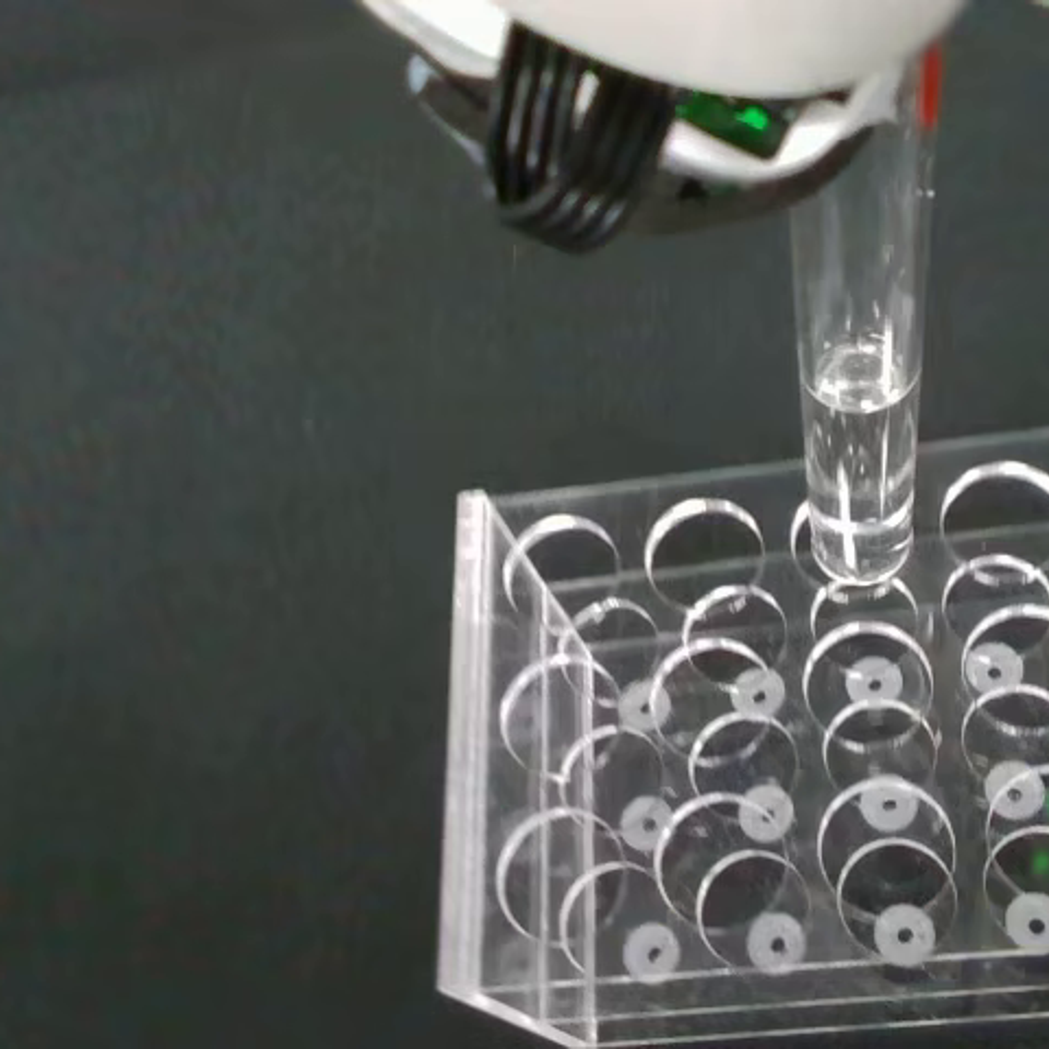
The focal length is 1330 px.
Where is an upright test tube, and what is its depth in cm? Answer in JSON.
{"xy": [862, 416], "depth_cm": 17.3}
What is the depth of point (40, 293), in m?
0.368
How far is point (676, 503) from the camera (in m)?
0.230
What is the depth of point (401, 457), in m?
0.324
